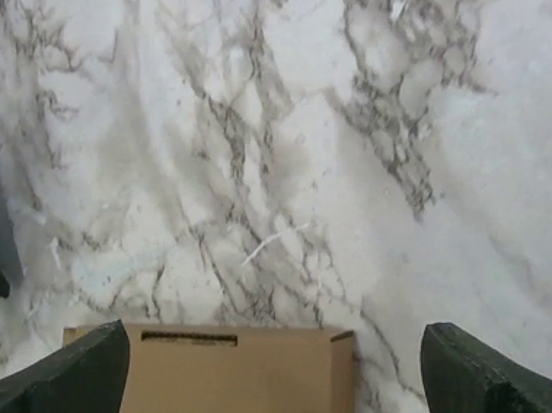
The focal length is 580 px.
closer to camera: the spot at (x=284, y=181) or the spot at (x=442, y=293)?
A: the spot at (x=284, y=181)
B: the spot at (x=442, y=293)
B

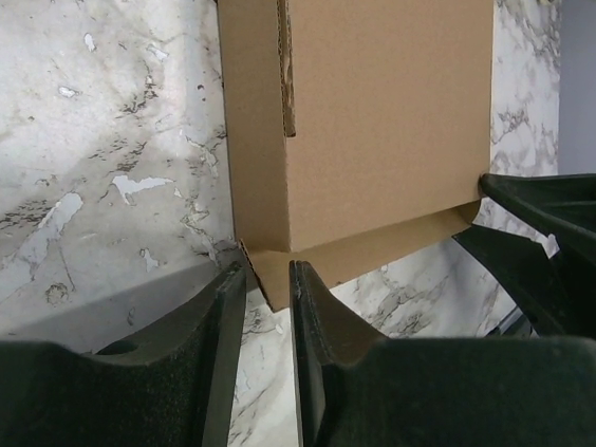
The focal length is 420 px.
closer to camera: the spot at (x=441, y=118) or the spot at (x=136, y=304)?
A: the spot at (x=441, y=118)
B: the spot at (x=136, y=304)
B

